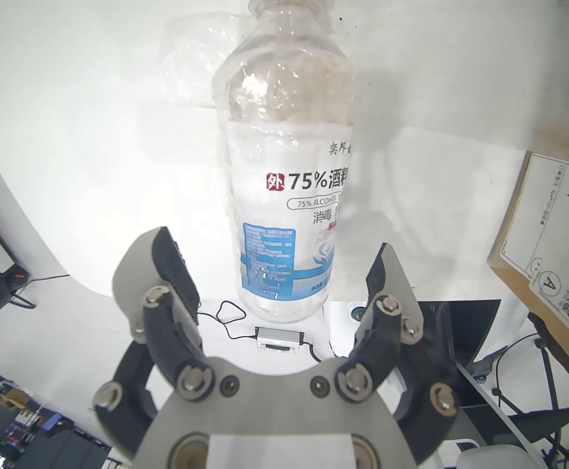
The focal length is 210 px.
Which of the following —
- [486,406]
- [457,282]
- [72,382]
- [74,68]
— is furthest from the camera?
[72,382]

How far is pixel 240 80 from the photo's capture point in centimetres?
7.7

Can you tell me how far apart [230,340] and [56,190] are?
128.4 cm

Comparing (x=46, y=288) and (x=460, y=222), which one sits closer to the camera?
(x=460, y=222)

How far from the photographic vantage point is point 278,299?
0.120 meters

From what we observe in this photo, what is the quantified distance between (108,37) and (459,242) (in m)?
0.274

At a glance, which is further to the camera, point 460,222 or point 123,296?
point 460,222

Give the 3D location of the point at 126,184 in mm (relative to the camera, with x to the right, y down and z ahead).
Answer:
(-120, -41, 164)

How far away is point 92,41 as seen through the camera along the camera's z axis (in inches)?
4.47

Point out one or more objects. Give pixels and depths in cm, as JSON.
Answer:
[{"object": "table", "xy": [89, 156], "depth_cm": 15.4}]

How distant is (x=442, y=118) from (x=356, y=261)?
0.113 meters

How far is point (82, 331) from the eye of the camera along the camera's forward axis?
1520 mm

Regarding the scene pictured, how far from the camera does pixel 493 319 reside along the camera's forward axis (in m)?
0.545

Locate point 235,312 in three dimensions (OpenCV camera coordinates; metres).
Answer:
(-0.228, 0.419, 1.143)

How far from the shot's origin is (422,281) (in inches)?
7.16

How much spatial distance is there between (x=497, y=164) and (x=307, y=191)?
136 millimetres

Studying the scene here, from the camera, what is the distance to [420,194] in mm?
143

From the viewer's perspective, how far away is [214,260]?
19.6 centimetres
